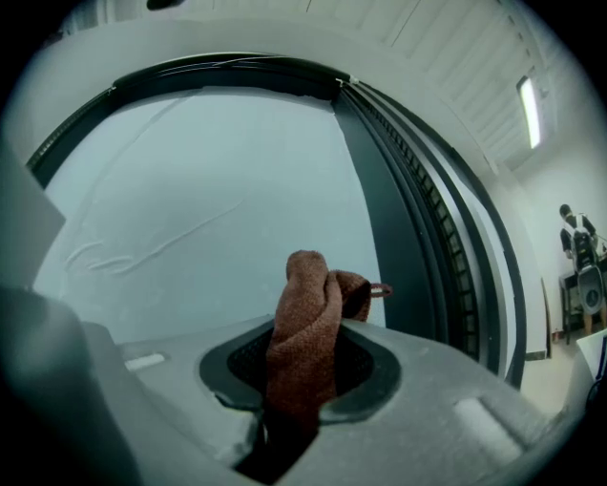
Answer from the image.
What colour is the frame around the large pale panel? Dark grey or black
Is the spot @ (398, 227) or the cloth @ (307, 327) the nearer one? The cloth.
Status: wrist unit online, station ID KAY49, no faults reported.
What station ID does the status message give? KAY49
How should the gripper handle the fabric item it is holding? Keep a firm grip on the bunched part so the soft fabric doesn't slip out.
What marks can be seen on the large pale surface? It has a few faint, pale streaks, mostly towards its lower left.
